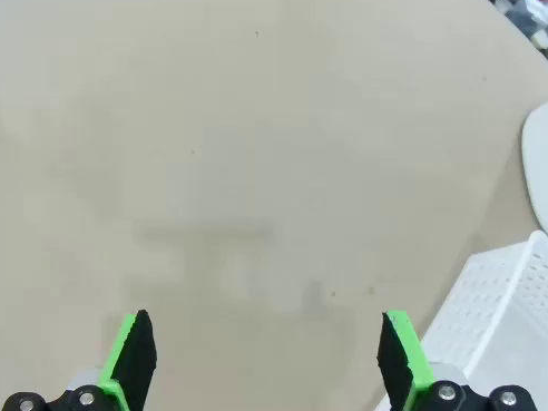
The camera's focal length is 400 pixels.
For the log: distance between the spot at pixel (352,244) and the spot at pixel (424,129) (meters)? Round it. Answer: It comes to 0.11 meters.
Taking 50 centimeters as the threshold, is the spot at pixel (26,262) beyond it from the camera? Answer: no
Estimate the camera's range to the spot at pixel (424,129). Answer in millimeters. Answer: Around 287 millimeters.
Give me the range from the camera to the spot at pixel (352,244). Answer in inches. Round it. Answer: About 10 inches.
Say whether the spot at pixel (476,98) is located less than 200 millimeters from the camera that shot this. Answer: no
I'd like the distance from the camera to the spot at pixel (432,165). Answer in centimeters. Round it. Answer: Looks like 28 centimeters.
